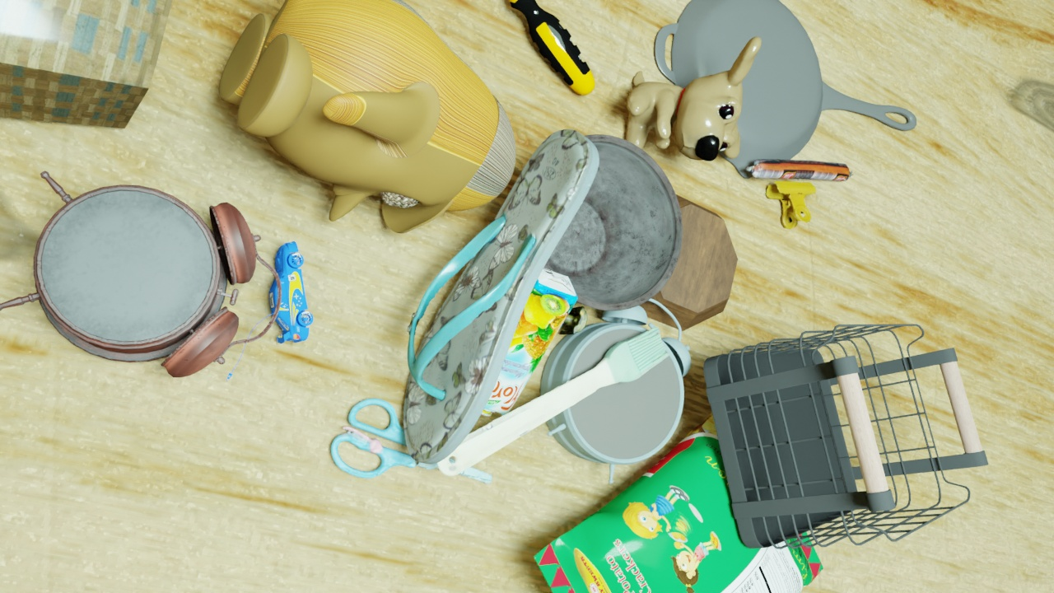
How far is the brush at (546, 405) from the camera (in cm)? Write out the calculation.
Opposite edges: (437, 463), (663, 342)
True size parallel to the image plane: about 20.4 cm
Size in pixels = sqrt((663 - 437)^2 + (463 - 342)^2) = 256 px
Focal length: about 760 px
Depth = focal length * true size / size in pixels = 760 * 20.4 / 256 = 60.6 cm
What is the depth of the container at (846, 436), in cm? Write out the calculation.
Opposite edges: (717, 434), (978, 434)
True size parallel to the image plane: about 22.4 cm
Size in pixels = 978 - 717 = 261 px
Depth = focal length * true size / size in pixels = 760 * 22.4 / 261 = 65.2 cm
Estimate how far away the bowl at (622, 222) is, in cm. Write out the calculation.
Opposite edges: (646, 152), (596, 309)
True size parallel to the image plane: about 14.0 cm
Size in pixels = sqrt((646 - 596)^2 + (309 - 152)^2) = 165 px
Depth = focal length * true size / size in pixels = 760 * 14.0 / 165 = 64.5 cm
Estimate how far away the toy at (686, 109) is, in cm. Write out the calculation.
Opposite edges: (626, 98), (742, 98)
True size parallel to the image plane: about 10.5 cm
Size in pixels = 742 - 626 = 116 px
Depth = focal length * true size / size in pixels = 760 * 10.5 / 116 = 68.8 cm
